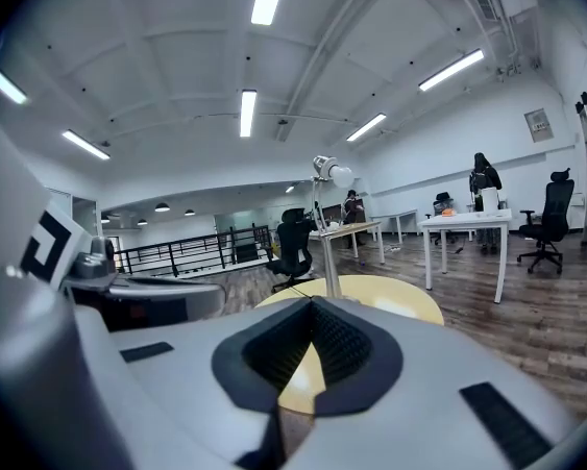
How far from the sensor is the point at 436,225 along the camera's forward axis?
119.5 cm

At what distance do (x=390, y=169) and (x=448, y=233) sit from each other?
247.5 centimetres

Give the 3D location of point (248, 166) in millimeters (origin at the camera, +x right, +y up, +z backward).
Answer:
(-1250, 1848, -3996)

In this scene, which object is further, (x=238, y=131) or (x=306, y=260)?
(x=238, y=131)

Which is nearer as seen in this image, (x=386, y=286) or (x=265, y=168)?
(x=386, y=286)

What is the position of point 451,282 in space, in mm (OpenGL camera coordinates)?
(1807, -613, -1282)

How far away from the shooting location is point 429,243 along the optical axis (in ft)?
4.322

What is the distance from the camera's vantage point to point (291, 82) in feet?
7.410

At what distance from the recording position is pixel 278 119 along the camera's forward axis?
3345 mm

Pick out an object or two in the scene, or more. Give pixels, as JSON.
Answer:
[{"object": "lamp", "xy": [327, 238]}]

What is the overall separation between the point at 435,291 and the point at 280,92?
4207mm

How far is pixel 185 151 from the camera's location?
3385 mm

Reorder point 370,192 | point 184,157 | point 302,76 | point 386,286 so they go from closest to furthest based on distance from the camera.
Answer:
point 386,286 → point 302,76 → point 184,157 → point 370,192

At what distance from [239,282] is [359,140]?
530.2 cm

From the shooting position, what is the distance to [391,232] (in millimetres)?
4536

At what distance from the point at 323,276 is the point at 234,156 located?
372.1 cm

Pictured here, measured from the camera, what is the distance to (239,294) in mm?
2470

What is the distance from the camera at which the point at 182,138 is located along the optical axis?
10.761 feet
